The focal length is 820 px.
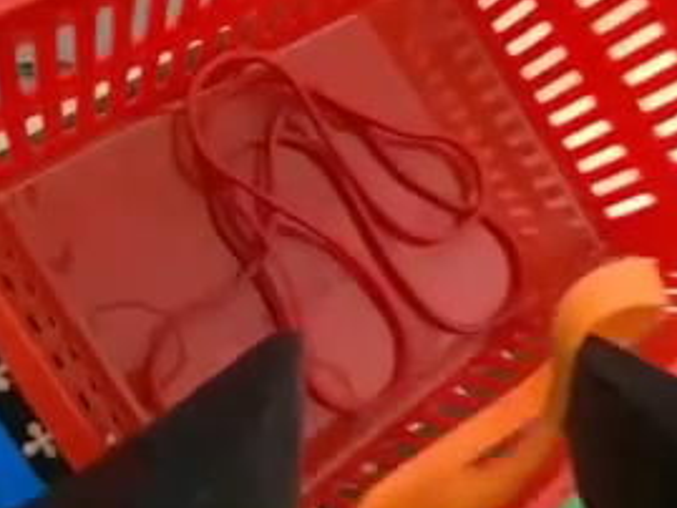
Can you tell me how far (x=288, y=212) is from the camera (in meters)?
0.180

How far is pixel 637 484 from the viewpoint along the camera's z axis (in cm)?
8.2

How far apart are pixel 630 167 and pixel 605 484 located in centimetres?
12.3

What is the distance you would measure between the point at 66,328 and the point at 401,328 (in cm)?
7.2

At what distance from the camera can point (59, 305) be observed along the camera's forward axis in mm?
161

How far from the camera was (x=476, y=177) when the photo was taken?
20.0 centimetres

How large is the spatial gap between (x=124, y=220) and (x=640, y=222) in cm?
12.4

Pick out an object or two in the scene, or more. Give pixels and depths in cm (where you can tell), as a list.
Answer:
- red basket [56,51]: 13.0 cm
- orange rubber band [509,431]

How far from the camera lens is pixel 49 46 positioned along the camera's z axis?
5.03 inches

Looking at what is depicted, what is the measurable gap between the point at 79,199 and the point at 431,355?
8.5 centimetres

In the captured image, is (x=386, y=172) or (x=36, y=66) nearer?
(x=36, y=66)

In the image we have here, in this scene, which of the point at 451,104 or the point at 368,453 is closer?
the point at 368,453

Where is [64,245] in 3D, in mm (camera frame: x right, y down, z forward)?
(-55, -2, 164)

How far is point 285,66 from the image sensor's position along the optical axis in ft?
0.606

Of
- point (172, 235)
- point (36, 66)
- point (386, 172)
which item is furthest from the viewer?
point (386, 172)

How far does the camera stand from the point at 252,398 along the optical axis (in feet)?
0.278

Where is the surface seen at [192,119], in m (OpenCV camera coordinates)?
(-0.031, -0.029, 0.173)

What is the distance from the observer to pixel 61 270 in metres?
0.164
